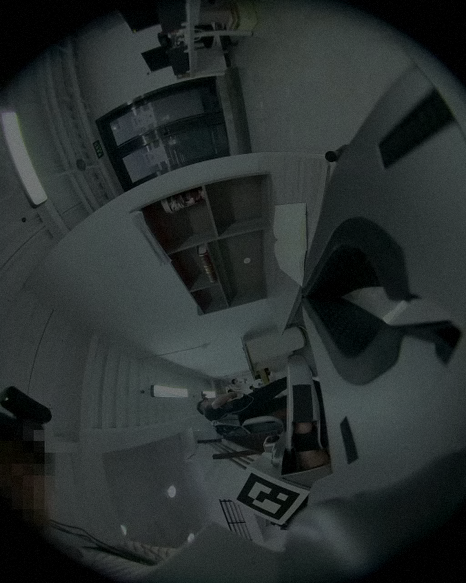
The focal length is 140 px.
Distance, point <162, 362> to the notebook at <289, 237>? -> 2.70 meters
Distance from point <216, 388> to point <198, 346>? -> 2.65 meters
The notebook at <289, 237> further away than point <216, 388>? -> no
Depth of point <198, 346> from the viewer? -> 1.90 meters
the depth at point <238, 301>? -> 1.12 meters
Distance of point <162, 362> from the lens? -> 2.16 meters
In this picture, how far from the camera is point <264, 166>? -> 0.46 meters
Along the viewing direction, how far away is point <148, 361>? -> 2.04 meters
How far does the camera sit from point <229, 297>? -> 1.16 meters
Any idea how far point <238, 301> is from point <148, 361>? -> 2.14 meters
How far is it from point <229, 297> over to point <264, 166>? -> 0.92 meters
